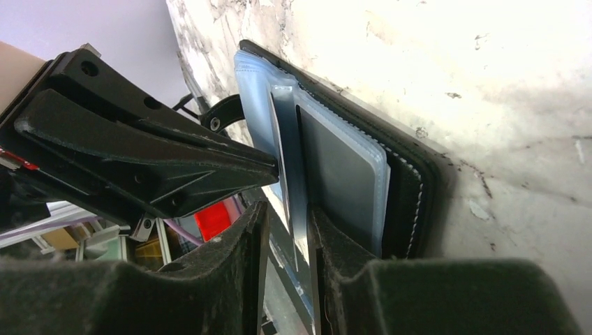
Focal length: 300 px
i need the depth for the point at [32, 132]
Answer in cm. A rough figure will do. Approximately 13 centimetres.
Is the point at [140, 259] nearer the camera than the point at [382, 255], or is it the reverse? Going with the point at [382, 255].
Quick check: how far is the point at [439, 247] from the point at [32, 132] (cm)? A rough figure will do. It comes to 17 centimetres.
